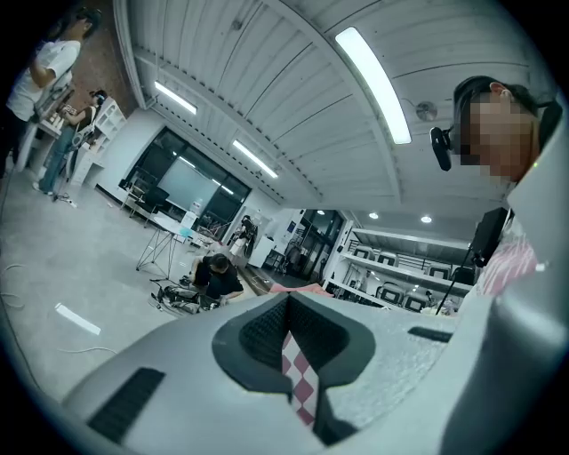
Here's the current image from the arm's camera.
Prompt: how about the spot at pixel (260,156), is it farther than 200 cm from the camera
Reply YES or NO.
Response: YES

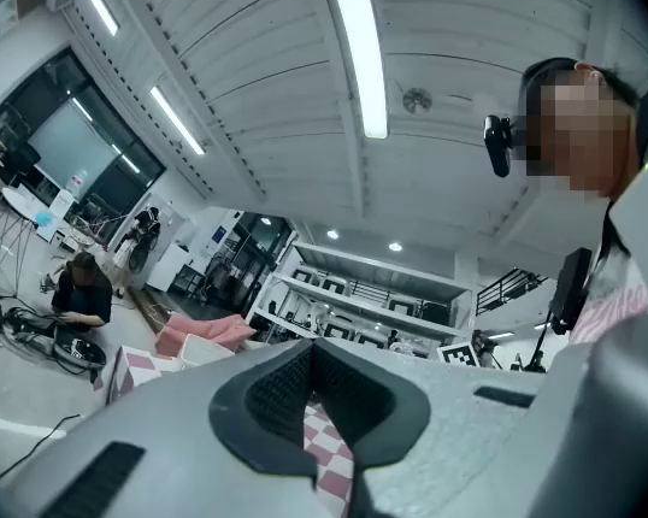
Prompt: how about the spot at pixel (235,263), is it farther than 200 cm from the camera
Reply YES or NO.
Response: YES

